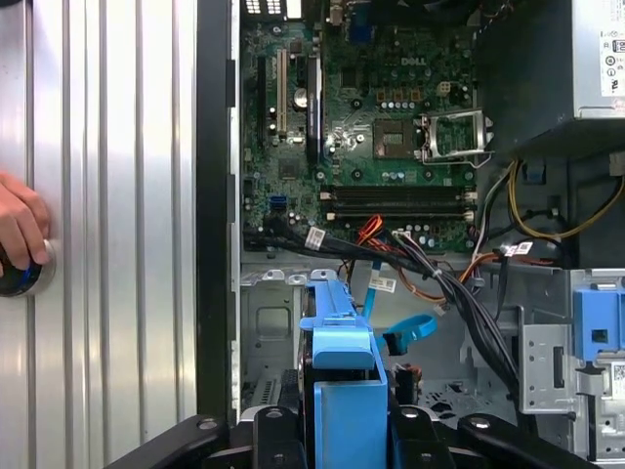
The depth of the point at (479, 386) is 40.6 centimeters.
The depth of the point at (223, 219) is 24.7 centimeters.
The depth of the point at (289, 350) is 41.4 centimeters.
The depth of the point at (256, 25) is 40.8 centimeters.
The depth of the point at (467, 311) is 32.4 centimeters.
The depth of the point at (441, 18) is 35.3 centimeters.
